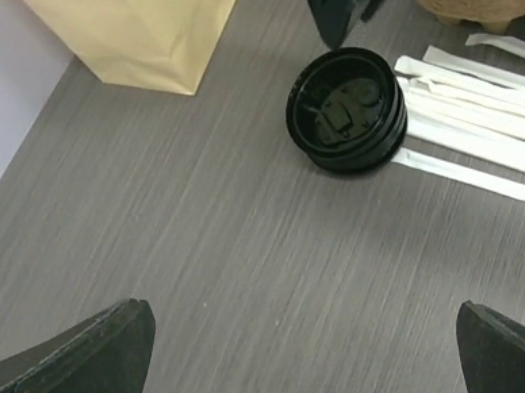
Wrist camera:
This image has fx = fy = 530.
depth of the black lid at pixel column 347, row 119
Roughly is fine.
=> That's 0.41 m.
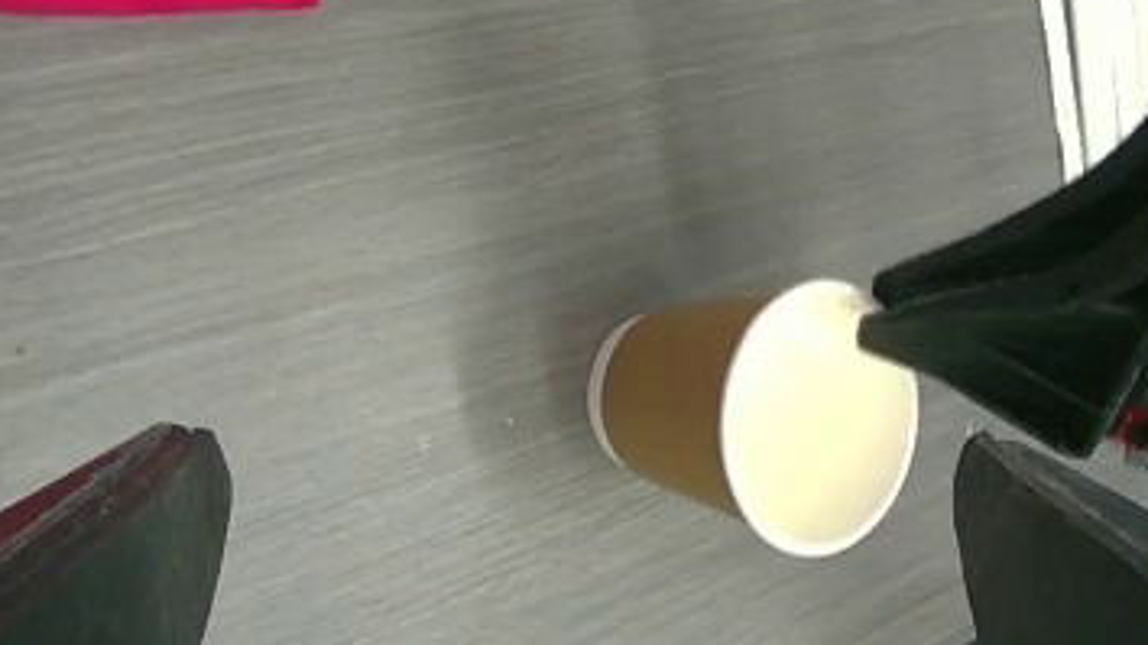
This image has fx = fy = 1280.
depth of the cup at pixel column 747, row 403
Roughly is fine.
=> That's 0.39 m.
